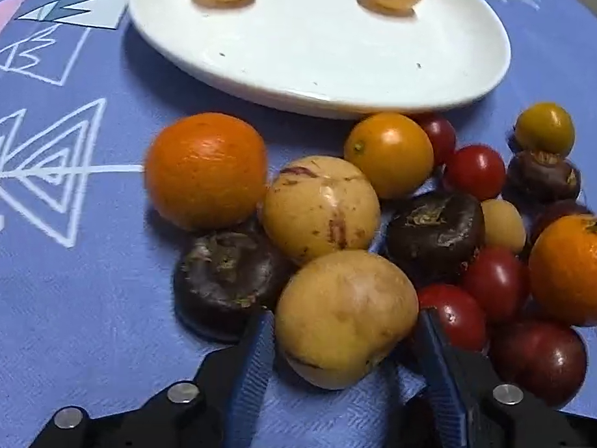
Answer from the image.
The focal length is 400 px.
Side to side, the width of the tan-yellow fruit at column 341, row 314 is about 4.3 cm.
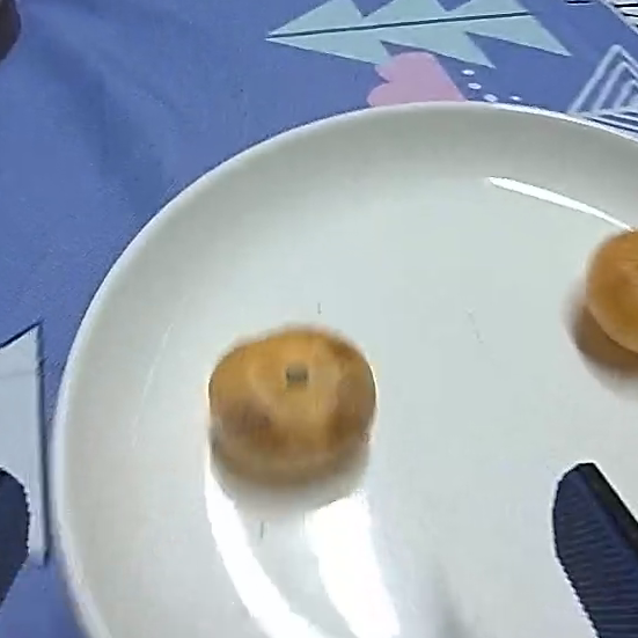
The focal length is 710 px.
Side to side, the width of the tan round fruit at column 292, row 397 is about 4.4 cm.
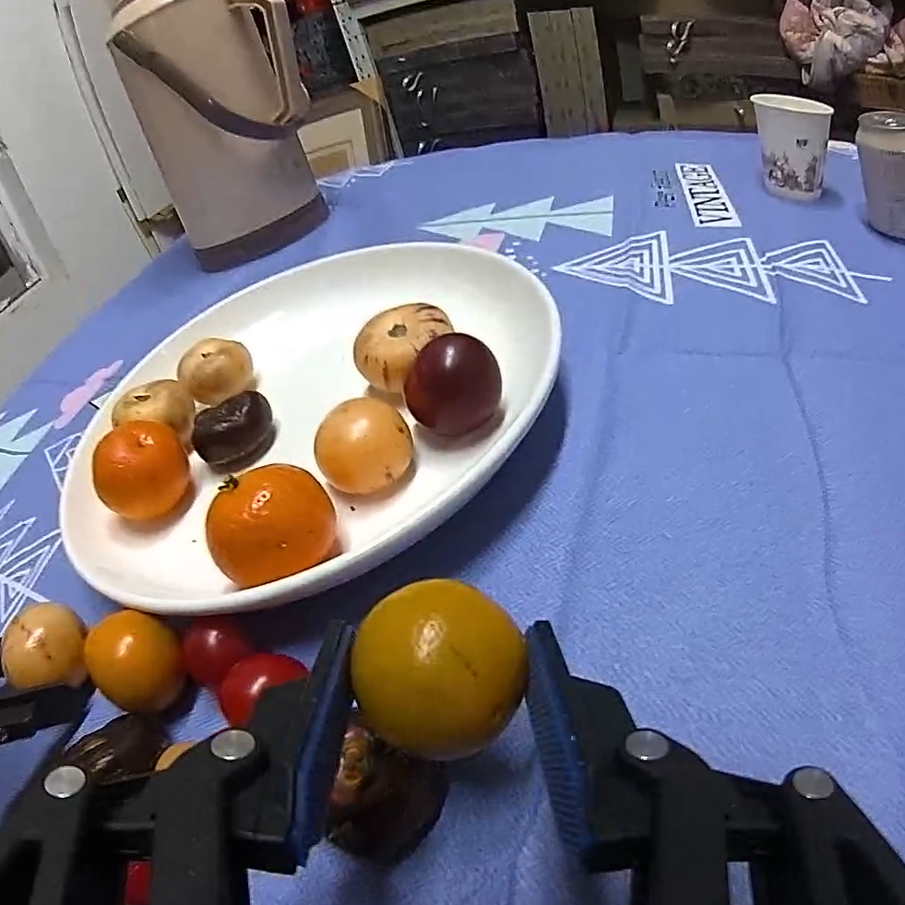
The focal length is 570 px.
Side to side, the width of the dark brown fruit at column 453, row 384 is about 3.5 cm.
